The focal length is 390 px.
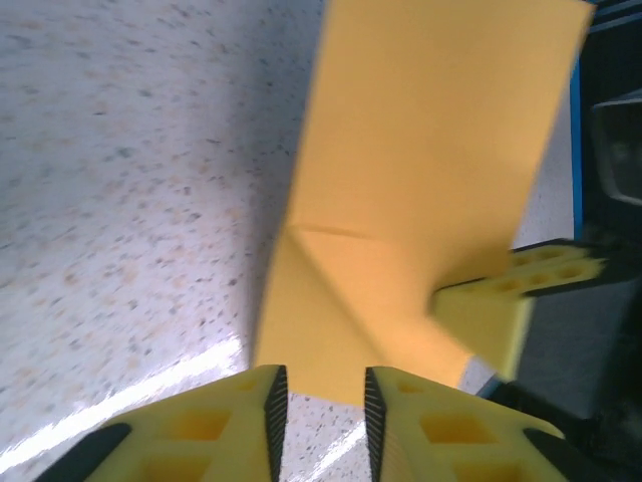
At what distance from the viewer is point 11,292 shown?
131 mm

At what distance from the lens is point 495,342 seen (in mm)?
148

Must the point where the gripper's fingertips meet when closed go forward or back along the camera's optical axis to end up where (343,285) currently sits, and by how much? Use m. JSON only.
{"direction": "forward", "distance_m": 0.073}

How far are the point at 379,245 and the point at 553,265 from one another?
0.233 ft

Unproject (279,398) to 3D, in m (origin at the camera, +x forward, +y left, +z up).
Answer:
(0.086, 0.009, -0.035)

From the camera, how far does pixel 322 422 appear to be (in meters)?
0.234

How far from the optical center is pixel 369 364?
0.181 meters

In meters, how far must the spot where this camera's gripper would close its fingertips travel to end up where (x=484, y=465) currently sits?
0.043

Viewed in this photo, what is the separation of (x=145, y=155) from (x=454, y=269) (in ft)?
0.450

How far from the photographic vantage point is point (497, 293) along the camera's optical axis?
0.492 ft

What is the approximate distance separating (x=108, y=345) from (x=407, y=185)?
0.134m

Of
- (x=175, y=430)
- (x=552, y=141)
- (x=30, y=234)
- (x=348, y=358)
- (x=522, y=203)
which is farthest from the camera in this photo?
(x=552, y=141)

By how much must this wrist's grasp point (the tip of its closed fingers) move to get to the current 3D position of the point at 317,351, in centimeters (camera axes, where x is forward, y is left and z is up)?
(8.9, 0.3, -1.8)

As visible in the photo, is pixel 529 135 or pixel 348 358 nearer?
pixel 529 135

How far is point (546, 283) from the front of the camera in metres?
0.147

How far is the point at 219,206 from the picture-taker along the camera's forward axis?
18.3 cm

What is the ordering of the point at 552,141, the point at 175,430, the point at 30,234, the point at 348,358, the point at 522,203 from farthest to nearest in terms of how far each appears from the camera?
1. the point at 552,141
2. the point at 348,358
3. the point at 522,203
4. the point at 30,234
5. the point at 175,430

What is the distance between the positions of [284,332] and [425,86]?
0.392 ft

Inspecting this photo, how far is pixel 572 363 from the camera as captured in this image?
142 millimetres

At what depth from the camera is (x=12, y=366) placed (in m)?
0.132

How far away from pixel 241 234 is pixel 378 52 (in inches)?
4.01

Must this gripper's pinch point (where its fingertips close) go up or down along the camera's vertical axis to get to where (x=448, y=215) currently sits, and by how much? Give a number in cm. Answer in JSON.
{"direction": "up", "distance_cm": 4.4}

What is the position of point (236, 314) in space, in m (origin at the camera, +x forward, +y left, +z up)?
(0.191, 0.041, -0.036)

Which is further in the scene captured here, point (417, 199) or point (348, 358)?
point (348, 358)

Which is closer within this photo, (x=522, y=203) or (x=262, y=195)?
(x=522, y=203)

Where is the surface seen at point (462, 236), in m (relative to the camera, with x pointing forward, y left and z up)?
(0.161, -0.059, 0.002)

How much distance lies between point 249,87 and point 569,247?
0.165 m
